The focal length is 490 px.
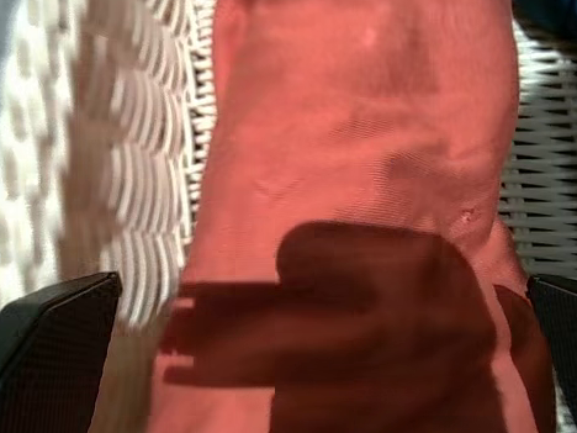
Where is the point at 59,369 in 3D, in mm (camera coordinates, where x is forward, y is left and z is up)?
(78, 38, -25)

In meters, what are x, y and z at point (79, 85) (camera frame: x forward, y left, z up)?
(0.105, 0.046, 0.029)

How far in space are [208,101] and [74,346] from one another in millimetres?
92

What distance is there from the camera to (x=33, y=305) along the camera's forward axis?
0.08m

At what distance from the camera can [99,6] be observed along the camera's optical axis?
0.378 ft

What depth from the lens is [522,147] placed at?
155 millimetres

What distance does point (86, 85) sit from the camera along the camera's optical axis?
108 mm

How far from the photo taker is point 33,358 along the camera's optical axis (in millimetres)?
70

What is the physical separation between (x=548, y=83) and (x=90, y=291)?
0.500 ft

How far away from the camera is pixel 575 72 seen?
0.534 ft

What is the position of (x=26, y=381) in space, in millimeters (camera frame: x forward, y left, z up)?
(68, 38, -24)

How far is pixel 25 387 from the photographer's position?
0.220 feet

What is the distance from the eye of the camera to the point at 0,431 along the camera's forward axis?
0.06m

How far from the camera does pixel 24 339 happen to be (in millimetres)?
70
